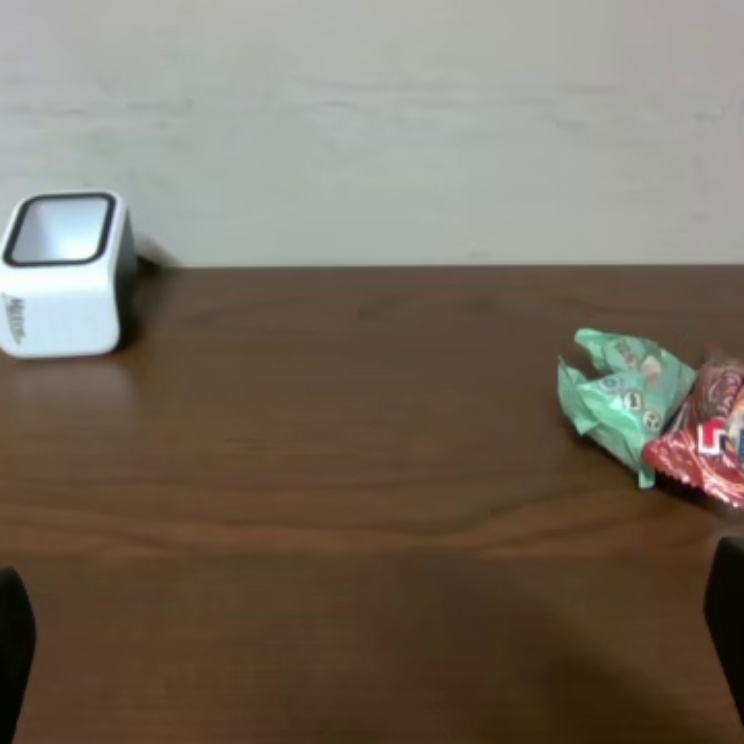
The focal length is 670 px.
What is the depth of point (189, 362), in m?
0.47
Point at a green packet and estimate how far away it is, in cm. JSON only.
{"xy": [621, 404], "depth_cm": 35.6}
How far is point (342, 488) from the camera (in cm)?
35.9
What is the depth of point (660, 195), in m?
0.57
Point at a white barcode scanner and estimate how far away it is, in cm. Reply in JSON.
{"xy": [60, 277], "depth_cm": 44.9}
